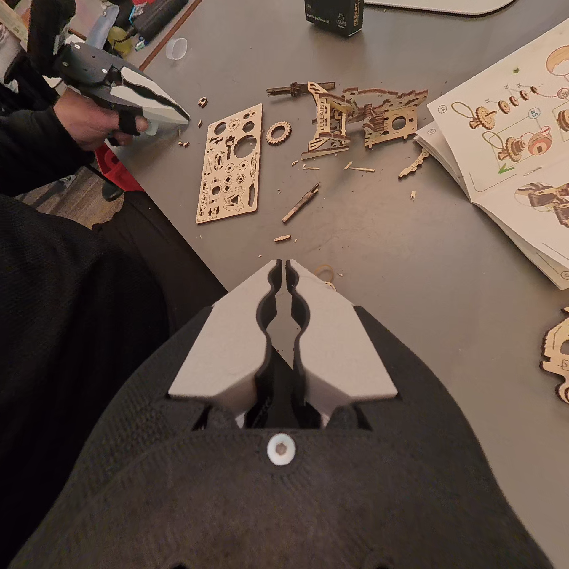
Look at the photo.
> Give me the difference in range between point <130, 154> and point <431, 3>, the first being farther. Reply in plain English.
Point <130, 154> is farther by 16.5 cm.
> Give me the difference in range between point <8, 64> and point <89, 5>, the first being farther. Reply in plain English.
Point <8, 64> is farther by 55.7 cm.
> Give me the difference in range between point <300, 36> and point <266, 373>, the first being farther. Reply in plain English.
Point <300, 36> is farther by 27.8 cm.
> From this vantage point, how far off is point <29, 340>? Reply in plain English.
Maybe 19.2 cm.
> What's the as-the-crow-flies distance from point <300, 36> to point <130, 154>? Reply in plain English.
Roughly 34.2 cm.
